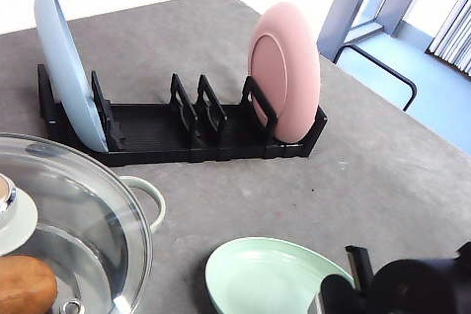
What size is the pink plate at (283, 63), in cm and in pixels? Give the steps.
Physical size ~ 17.4 cm
Opposite edges: (264, 13), (310, 126)
Size in the image = sqrt((310 - 264)**2 + (126 - 13)**2) = 122 px
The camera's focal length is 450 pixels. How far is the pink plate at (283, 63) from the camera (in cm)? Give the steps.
Depth = focal length * physical size / size in the image = 450 * 17.4 / 122 = 64.2 cm
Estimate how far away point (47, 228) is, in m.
0.465
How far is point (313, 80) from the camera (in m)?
0.608
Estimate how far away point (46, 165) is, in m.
0.418
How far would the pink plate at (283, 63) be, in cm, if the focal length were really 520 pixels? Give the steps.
Depth = focal length * physical size / size in the image = 520 * 17.4 / 122 = 74.2 cm
